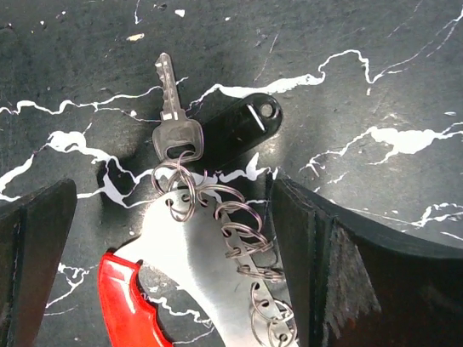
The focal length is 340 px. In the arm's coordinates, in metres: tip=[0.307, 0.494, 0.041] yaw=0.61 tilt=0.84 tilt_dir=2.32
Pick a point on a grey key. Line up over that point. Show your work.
Grey key: at (178, 134)
Where the gripper would land: (178, 179)
Gap right in the picture ≈ 0.000 m
Gap up in the picture ≈ 0.021 m
Picture right, in the arm's axes = (cos(yaw), sin(yaw)) = (cos(0.61), sin(0.61)) = (0.820, 0.573)
Picture up, in the arm's axes = (-sin(yaw), cos(yaw)) = (-0.573, 0.820)
Move = gap right * picture right + gap up * picture up = 0.000 * (0.820, 0.573) + 0.021 * (-0.573, 0.820) = (-0.012, 0.017) m
New position = tip + move = (0.307, 0.494) + (-0.012, 0.017) = (0.295, 0.511) m
Length of the move = sqrt((-0.012)^2 + 0.017^2) = 0.021 m
Lined up already (within 0.02 m)? 0.021 >= 0.02, so no
